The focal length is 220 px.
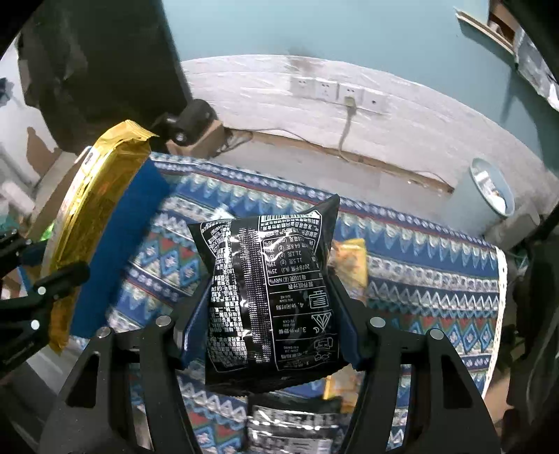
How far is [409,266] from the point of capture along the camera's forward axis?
10.01 inches

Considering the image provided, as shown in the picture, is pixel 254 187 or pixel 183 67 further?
pixel 183 67

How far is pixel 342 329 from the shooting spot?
79 millimetres

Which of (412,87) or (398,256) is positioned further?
(412,87)

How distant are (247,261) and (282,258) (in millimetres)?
16

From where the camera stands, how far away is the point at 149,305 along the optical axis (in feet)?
0.819

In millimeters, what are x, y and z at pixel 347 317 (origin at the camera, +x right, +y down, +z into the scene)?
(30, 36, 77)

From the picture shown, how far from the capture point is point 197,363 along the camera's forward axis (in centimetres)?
22.0

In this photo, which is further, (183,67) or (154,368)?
(183,67)

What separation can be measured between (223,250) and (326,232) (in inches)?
1.95

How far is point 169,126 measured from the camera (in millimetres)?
768

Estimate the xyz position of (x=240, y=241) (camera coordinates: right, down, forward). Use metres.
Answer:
(-0.014, 0.007, 0.100)

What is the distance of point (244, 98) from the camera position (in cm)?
77.6

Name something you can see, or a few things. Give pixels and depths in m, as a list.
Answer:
- box [133,217]: 0.288 m
- black snack bag [273,297]: 0.090 m

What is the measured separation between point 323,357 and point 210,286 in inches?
2.43

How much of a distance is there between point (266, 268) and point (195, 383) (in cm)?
22.9

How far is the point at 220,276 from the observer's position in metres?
0.097

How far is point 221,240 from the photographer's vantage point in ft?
0.338
